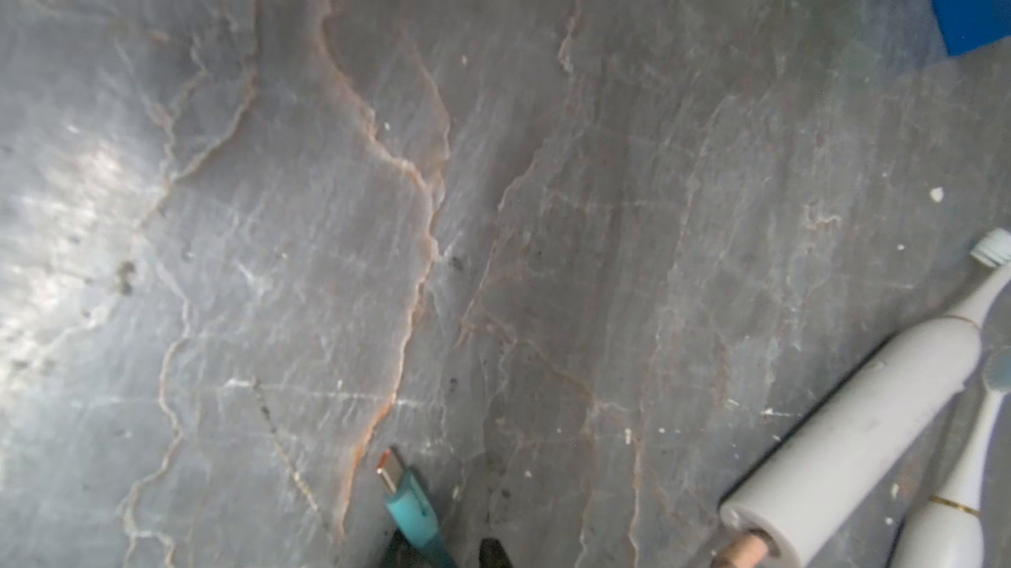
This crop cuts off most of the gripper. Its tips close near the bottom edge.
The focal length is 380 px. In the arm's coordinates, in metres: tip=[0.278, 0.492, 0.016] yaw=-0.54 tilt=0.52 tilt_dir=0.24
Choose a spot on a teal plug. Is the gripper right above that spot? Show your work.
Teal plug: at (407, 501)
Going straight down, the gripper lands at: (449, 551)
Offset right in the picture ≈ -0.013 m
Offset up in the picture ≈ 0.017 m
Picture right, in the arm's axes = (cos(yaw), sin(yaw)) = (cos(-0.54), sin(-0.54)) = (0.858, -0.514)
Picture up, in the arm's axes = (-sin(yaw), cos(yaw)) = (0.514, 0.858)
Move = offset right * picture right + offset up * picture up = -0.013 * (0.858, -0.514) + 0.017 * (0.514, 0.858) = (-0.002, 0.021) m
Target = tip + move = (0.278, 0.492) + (-0.002, 0.021) = (0.276, 0.513) m
Distance to move = sqrt((-0.002)^2 + 0.021^2) = 0.021 m
Lined up (within 0.02 m)? 0.021 >= 0.02, so no
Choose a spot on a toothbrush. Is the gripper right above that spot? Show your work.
Toothbrush: at (802, 494)
Going straight down, the gripper lands at: (449, 551)
Offset right in the picture ≈ 0.110 m
Offset up in the picture ≈ 0.004 m
Picture right, in the arm's axes = (cos(yaw), sin(yaw)) = (cos(-0.54), sin(-0.54)) = (0.858, -0.514)
Picture up, in the arm's axes = (-sin(yaw), cos(yaw)) = (0.514, 0.858)
Move = offset right * picture right + offset up * picture up = 0.110 * (0.858, -0.514) + 0.004 * (0.514, 0.858) = (0.096, -0.053) m
Target = tip + move = (0.278, 0.492) + (0.096, -0.053) = (0.374, 0.439) m
Distance to move = sqrt(0.096^2 + (-0.053)^2) = 0.110 m
Lined up (within 0.02 m)? 0.110 >= 0.02, so no
